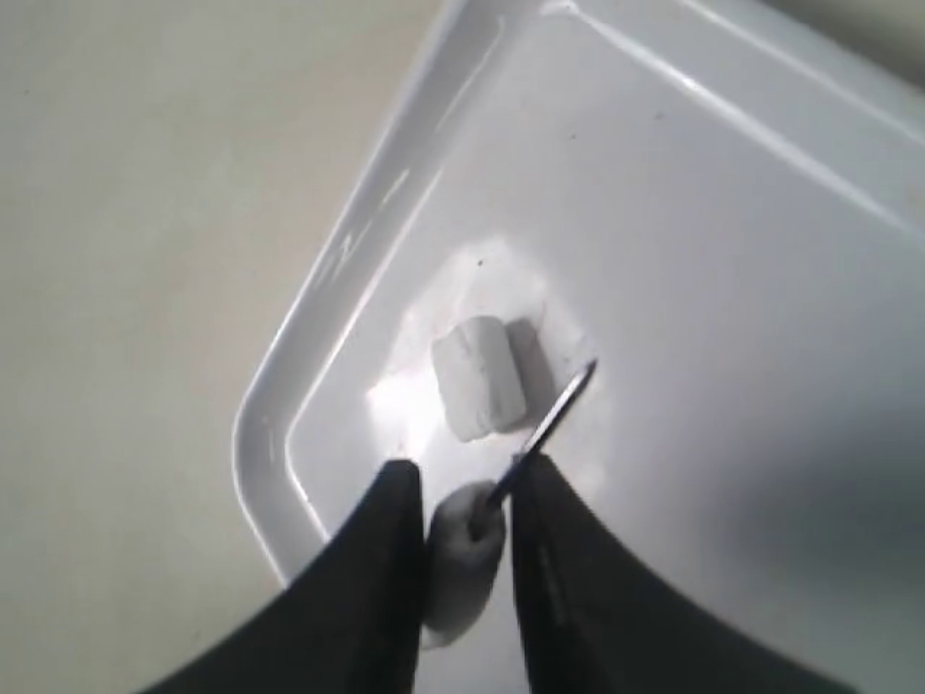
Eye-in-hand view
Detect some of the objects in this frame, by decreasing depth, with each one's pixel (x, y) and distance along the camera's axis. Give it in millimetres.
1. white block: [482, 393], 167 mm
2. white tray: [719, 204], 148 mm

